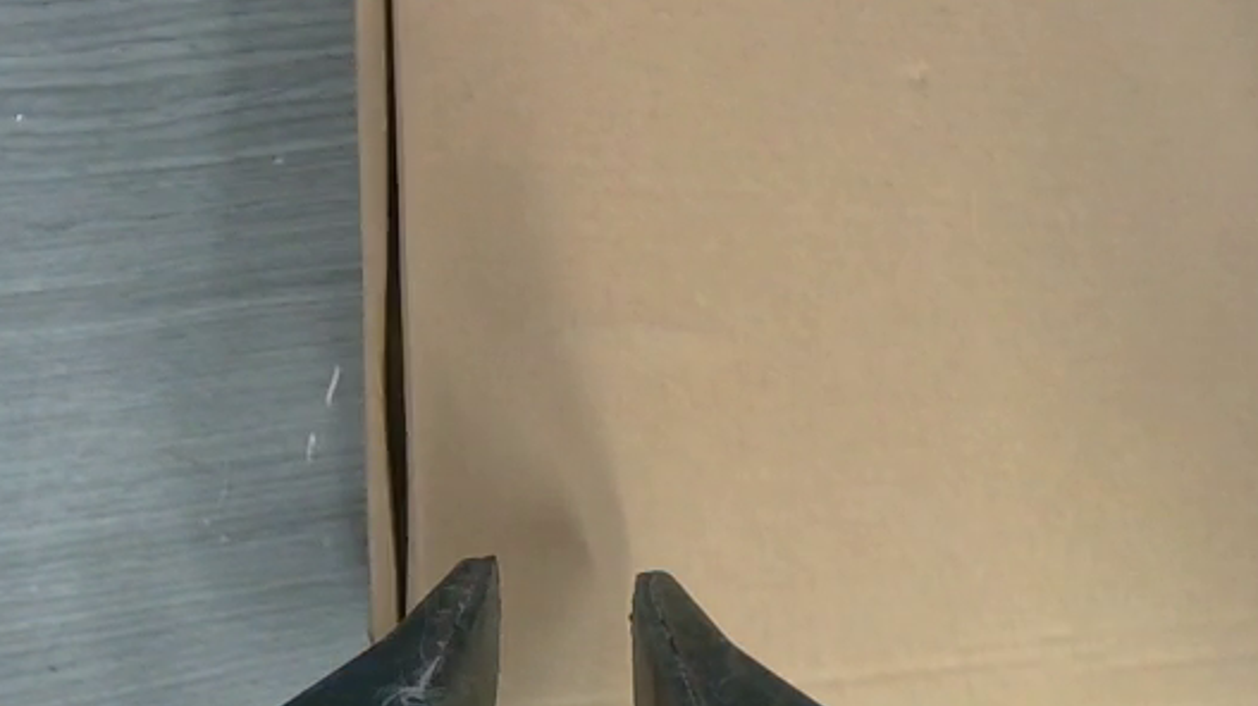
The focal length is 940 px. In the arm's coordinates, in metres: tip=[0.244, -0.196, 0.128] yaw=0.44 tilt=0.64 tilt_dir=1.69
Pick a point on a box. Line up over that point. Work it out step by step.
Box: at (862, 270)
Going straight down, the gripper lands at: (512, 496)
Offset right in the picture ≈ 0.076 m
Offset up in the picture ≈ 0.043 m
Picture right, in the arm's axes = (cos(yaw), sin(yaw)) = (cos(0.44), sin(0.44)) = (0.905, 0.426)
Picture up, in the arm's axes = (-sin(yaw), cos(yaw)) = (-0.426, 0.905)
Move = offset right × picture right + offset up × picture up = 0.076 × (0.905, 0.426) + 0.043 × (-0.426, 0.905) = (0.050, 0.071) m
Target = tip + move = (0.244, -0.196) + (0.050, 0.071) = (0.294, -0.125) m
Length of the move = √(0.050² + 0.071²) = 0.087 m
Lined up already (within 0.02 m)? 0.087 ≥ 0.02, so no
